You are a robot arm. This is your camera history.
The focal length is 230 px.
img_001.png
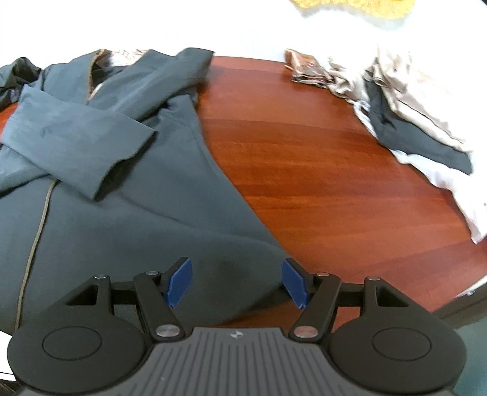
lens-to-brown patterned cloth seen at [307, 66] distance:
0.56 m
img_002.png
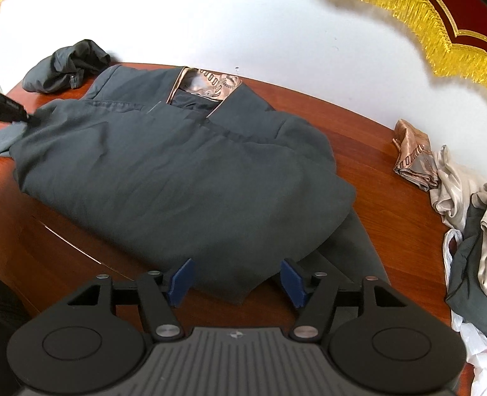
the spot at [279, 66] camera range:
0.50 m
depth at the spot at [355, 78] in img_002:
0.46 m
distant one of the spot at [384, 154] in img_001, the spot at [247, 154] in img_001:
the spot at [384, 154] in img_001
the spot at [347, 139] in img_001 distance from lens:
0.43 m
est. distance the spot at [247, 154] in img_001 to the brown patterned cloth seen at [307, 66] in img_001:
0.40 m
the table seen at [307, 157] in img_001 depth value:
0.37 m
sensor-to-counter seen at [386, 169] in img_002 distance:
0.45 m
